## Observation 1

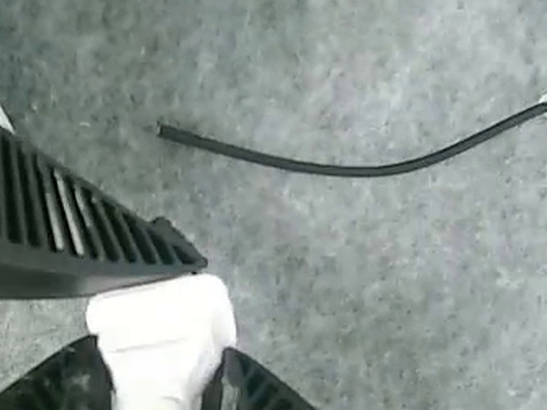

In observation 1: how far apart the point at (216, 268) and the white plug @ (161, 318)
11.3 centimeters

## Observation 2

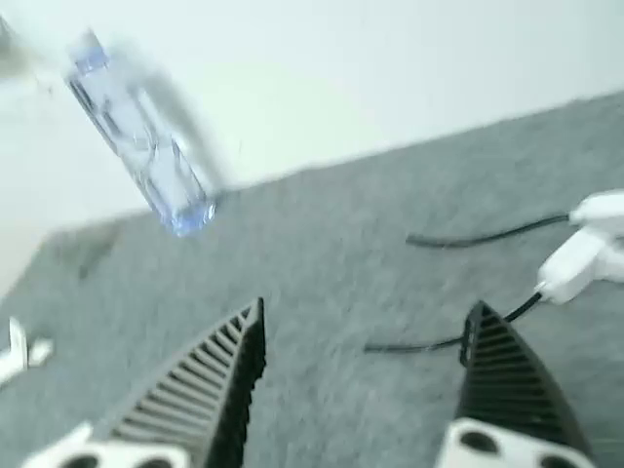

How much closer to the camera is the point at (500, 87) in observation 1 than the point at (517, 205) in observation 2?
13.9 centimeters

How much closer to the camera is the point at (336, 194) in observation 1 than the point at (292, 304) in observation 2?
13.8 centimeters

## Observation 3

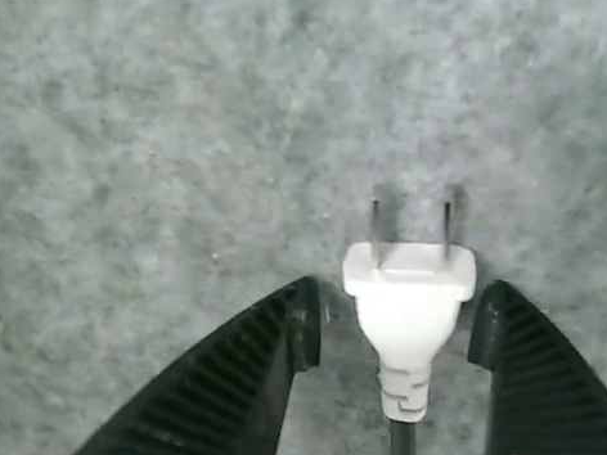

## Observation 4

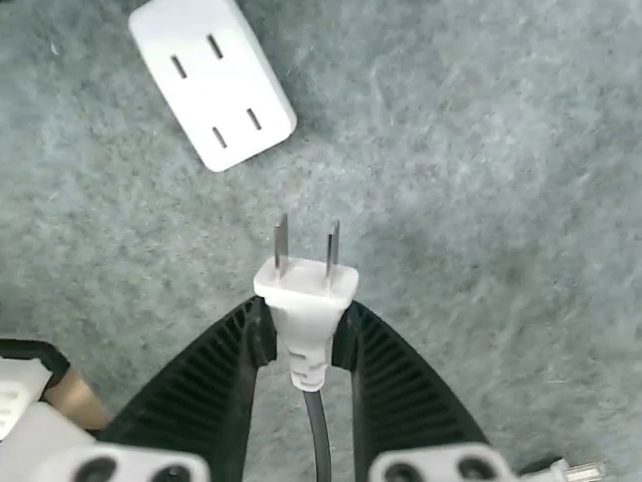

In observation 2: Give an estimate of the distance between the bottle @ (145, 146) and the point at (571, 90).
46.3 centimeters

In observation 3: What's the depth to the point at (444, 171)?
10.5 centimeters

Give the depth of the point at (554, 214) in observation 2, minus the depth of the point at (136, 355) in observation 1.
25.3 centimeters

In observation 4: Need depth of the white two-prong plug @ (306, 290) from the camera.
11.3 centimeters

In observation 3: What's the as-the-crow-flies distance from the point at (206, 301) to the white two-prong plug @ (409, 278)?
4.5 centimeters

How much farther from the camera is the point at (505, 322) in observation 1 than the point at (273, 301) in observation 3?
15.0 centimeters

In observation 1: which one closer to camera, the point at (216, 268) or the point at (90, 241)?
The point at (90, 241)

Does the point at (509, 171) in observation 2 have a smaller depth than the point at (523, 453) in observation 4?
No

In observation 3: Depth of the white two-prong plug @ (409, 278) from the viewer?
10.7 centimeters

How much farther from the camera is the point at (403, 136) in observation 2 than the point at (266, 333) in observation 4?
40.5 centimeters

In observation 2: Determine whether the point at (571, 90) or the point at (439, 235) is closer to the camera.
The point at (439, 235)

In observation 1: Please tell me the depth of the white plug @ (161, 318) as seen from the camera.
11.8 centimeters

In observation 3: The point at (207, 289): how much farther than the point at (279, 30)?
2.8 centimeters

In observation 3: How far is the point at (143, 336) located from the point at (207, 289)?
2.0 centimeters

